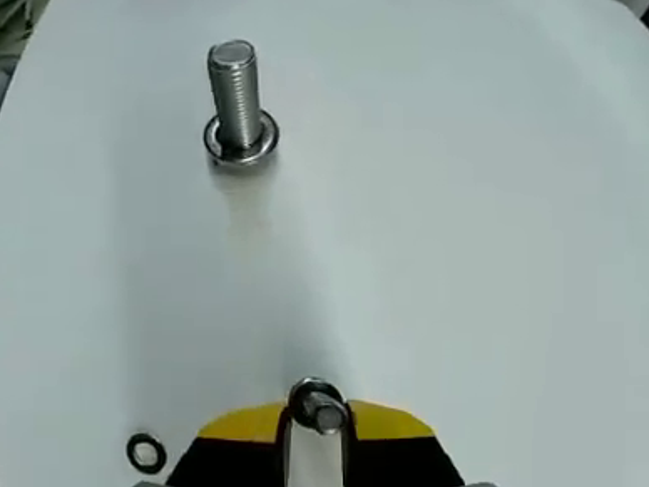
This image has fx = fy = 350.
Input: Tell me how far into the scene the washer near x=316, y=407 sits, measured from the camera.
Output: 4.6 in
Input: Estimate depth: the threaded steel stud near x=235, y=104.
Output: 5.3 in
Input: What's the camera's distance to the white table near x=495, y=184?
Output: 7.4 in
Input: Would you say the spot at pixel x=464, y=106 or the spot at pixel x=117, y=141 is farther from the camera?
Output: the spot at pixel x=464, y=106
